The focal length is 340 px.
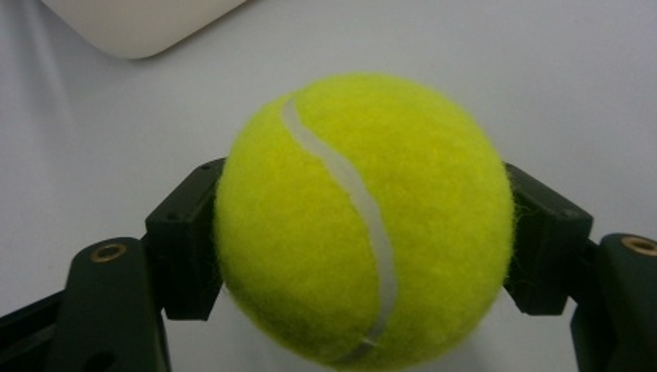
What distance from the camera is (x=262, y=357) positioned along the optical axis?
0.449 feet

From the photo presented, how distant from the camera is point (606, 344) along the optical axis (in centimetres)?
6.0

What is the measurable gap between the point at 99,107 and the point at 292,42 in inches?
4.72

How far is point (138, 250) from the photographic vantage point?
0.07 meters

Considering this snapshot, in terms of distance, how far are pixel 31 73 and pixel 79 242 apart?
132mm

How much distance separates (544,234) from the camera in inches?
2.82

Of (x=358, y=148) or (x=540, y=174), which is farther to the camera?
(x=540, y=174)

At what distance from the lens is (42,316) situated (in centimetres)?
6.3

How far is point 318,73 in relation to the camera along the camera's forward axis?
18.3 cm

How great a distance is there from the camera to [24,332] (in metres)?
0.06

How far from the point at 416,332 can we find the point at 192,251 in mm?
47

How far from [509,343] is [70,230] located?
209 millimetres

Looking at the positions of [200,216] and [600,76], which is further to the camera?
[600,76]

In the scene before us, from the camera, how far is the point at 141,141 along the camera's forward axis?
0.18 m

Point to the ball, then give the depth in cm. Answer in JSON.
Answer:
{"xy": [364, 222], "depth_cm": 4.8}

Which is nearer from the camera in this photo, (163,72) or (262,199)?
(262,199)

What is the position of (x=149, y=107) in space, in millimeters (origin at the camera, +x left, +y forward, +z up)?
(102, 192, 45)

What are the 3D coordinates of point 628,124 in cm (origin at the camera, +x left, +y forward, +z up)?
(-13.5, 14.9, 2.8)
